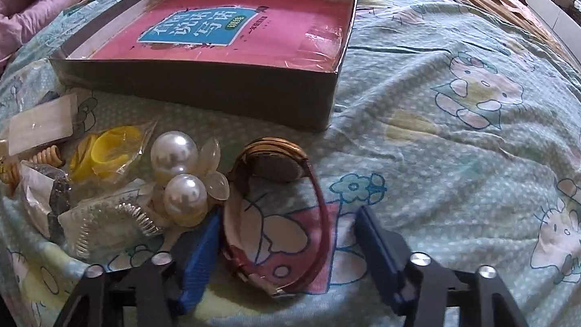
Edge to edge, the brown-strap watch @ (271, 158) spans 0.050 m.
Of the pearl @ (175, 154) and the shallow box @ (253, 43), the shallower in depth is the pearl.
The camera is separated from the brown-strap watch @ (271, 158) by 0.121 m.
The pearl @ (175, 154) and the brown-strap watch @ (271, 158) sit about 0.046 m from each other.
